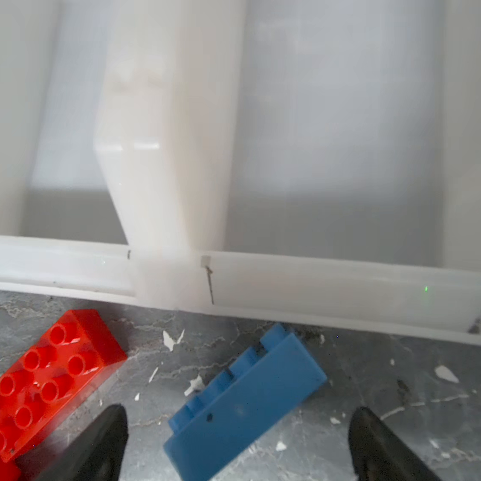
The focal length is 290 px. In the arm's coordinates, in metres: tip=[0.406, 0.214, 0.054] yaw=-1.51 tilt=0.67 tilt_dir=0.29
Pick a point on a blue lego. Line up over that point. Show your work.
Blue lego: pixel (272, 377)
Going straight down, the gripper lands at: (243, 406)
Offset right in the picture: about 0.012 m
Offset up in the picture: about 0.010 m
Picture right, in the arm's axes = (cos(yaw), sin(yaw)) = (cos(-1.51), sin(-1.51)) = (0.061, -0.998)
Picture up, in the arm's axes = (-sin(yaw), cos(yaw)) = (0.998, 0.061)
Move = offset right * picture right + offset up * picture up = 0.012 * (0.061, -0.998) + 0.010 * (0.998, 0.061) = (0.011, -0.011) m
New position = tip + move = (0.406, 0.214) + (0.011, -0.011) = (0.417, 0.203) m
Distance to move = sqrt(0.011^2 + (-0.011)^2) = 0.016 m
Lined up before moving (within 0.02 m)? 0.016 < 0.02, so yes
